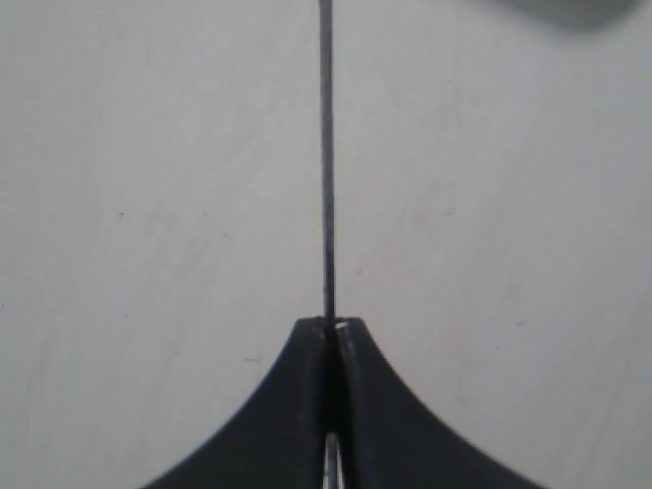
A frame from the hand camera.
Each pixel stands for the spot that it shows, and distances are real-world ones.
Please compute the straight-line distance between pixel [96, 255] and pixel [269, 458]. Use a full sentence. The Euclidean distance from pixel [96, 255] to pixel [269, 458] measures 25.2 cm.
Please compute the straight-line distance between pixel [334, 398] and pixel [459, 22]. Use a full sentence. The Euclidean distance from pixel [334, 398] to pixel [459, 22] measures 19.8 cm.
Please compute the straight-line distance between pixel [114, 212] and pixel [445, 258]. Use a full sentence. The Euclidean distance from pixel [114, 212] to pixel [445, 258] measures 18.1 cm.
